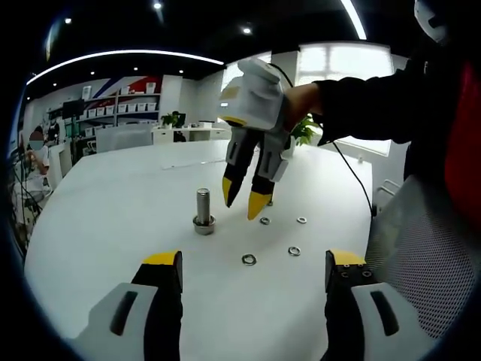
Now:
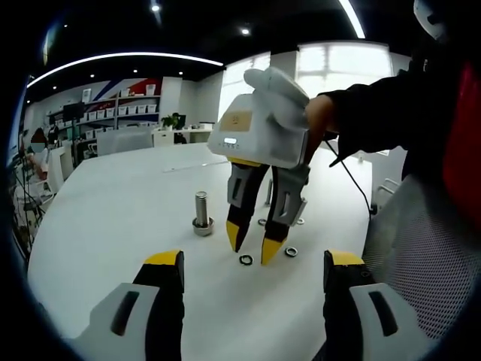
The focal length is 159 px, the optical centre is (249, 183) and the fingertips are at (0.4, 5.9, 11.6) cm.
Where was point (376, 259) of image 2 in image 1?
[378, 260]
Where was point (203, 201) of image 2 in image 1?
[204, 198]
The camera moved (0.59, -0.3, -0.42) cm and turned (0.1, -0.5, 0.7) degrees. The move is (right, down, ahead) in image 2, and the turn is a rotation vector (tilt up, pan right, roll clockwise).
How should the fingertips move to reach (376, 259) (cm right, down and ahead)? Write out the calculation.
Same point in image 1: (378, 260)
Lens distortion: too large to triangulate
Estimated depth ≈ 18.0 cm
Right of the camera ≈ 21.3 cm
Down from the camera ≈ 12.9 cm
Offset = (right, down, depth) − fingertips = (21.3, 12.9, 18.0) − (0.4, 5.9, 11.6) = (20.9, 7.0, 6.4) cm
If I closed now, would that point be between the fingertips? no
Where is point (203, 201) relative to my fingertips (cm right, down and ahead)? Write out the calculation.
Same point in image 1: (204, 198)
Lens distortion: small
Corrected for the turn = (204, 198) rotated by (-0.1, 0.5, -0.7) degrees = (206, 199)
Shift in x = 206 − 203 = 3 px, too small to triangulate
Estimated depth ≈ 22.1 cm
Right of the camera ≈ -6.6 cm
Down from the camera ≈ 2.7 cm
Offset = (right, down, depth) − fingertips = (-6.6, 2.7, 22.1) − (0.4, 5.9, 11.6) = (-7.0, -3.2, 10.5) cm
If I closed now, would that point be between the fingertips? no
